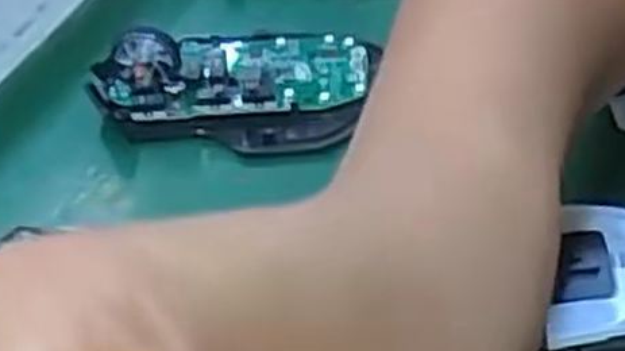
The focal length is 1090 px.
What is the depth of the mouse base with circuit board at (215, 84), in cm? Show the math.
Opposite edges: (86, 87), (368, 95)
Actual size: about 11.0 cm
Size in the image = sqrt((368 - 86)^2 + (95 - 87)^2) = 282 px
Distance = focal length * actual size / size in the image = 1090 * 11.0 / 282 = 42.5 cm
